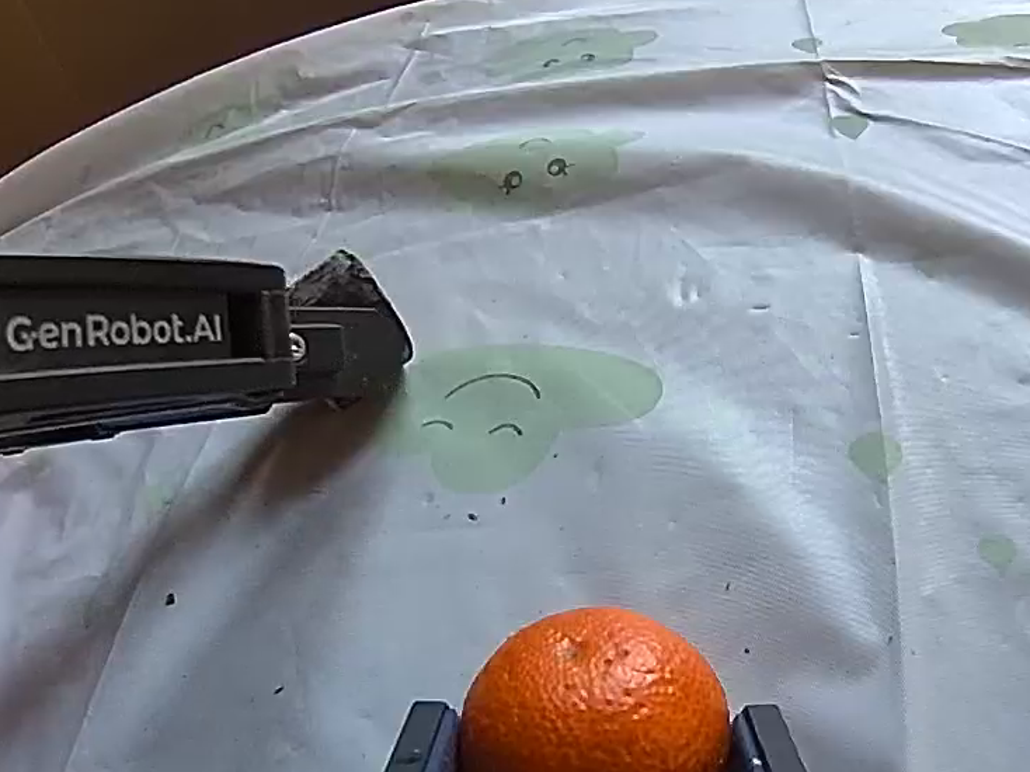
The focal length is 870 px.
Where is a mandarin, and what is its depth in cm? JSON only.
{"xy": [594, 739], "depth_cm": 10.7}
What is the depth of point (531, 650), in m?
0.12
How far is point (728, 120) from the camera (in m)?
0.25
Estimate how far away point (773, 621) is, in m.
0.15
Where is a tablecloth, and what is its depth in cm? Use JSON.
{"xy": [1019, 392], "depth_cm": 16.4}
